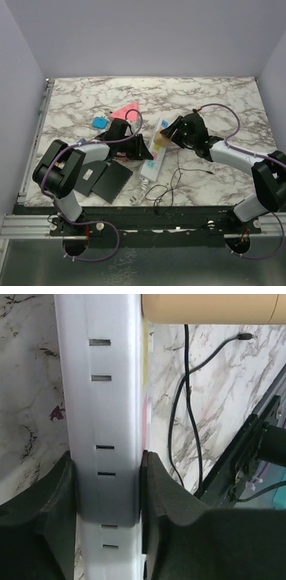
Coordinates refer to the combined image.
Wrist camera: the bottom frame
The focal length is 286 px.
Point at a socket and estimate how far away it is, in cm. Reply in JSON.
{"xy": [102, 353], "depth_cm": 10.2}
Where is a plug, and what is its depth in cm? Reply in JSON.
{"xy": [245, 336], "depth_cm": 33.5}
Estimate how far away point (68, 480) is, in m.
0.11
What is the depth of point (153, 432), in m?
0.25
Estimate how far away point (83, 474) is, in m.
0.12
